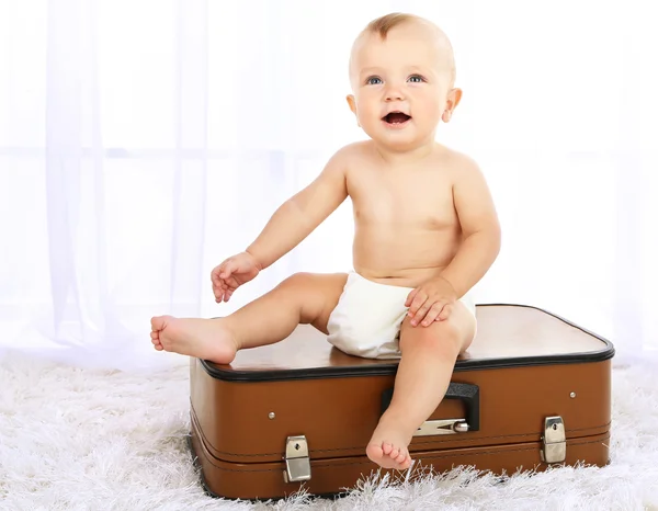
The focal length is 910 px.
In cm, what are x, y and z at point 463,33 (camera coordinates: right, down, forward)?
(29, -48, 198)

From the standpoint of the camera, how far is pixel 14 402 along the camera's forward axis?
5.20ft

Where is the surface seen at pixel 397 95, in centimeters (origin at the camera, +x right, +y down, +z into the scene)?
(9, -22, 126)

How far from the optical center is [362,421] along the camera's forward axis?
1207mm

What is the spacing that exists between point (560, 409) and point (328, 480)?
0.34 m

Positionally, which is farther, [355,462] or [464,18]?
[464,18]

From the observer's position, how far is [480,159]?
6.79 feet

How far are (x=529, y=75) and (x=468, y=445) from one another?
107 cm

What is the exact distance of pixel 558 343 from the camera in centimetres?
134

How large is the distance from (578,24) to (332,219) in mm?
700

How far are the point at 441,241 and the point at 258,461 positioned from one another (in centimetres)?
41

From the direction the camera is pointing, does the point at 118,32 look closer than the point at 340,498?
No

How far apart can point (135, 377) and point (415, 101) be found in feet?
2.86

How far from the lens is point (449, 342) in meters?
1.20

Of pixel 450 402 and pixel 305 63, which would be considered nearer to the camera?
pixel 450 402

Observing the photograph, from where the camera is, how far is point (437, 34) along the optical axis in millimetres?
1290

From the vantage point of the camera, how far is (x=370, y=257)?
134 centimetres

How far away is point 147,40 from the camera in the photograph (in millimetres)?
1965

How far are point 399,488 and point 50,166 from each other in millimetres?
1156

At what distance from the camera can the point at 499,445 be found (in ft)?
4.14

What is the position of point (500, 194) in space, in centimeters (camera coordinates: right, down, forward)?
(39, -14, 210)
